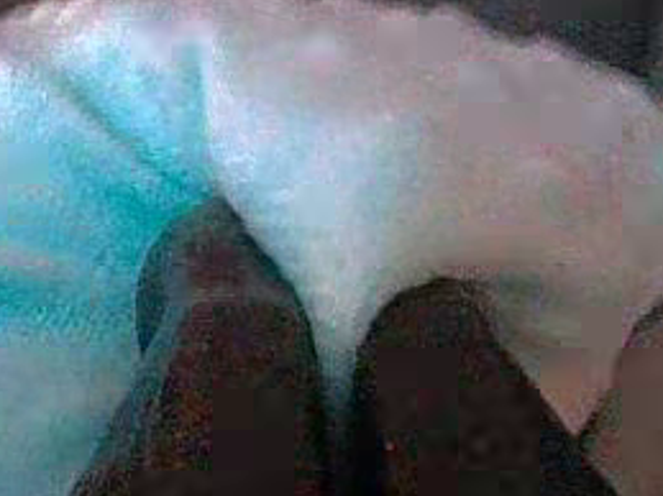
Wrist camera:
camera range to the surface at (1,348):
3.6 in
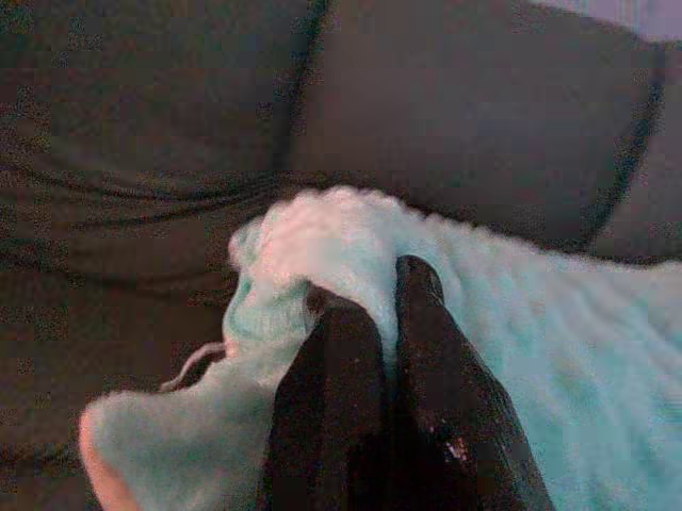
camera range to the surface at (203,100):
20.0 in
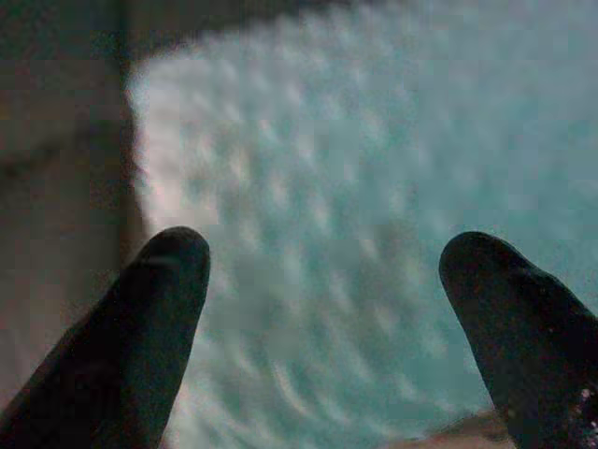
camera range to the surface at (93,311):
2.7 in
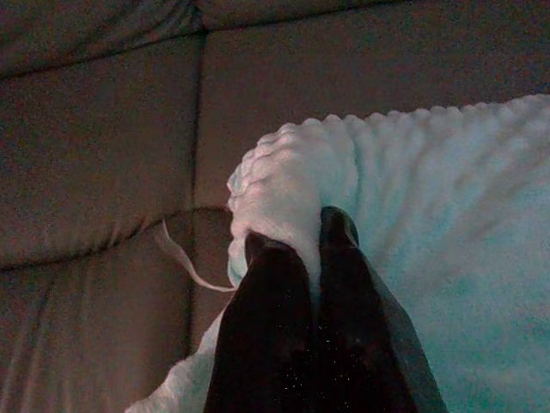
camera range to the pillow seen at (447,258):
4.1 in
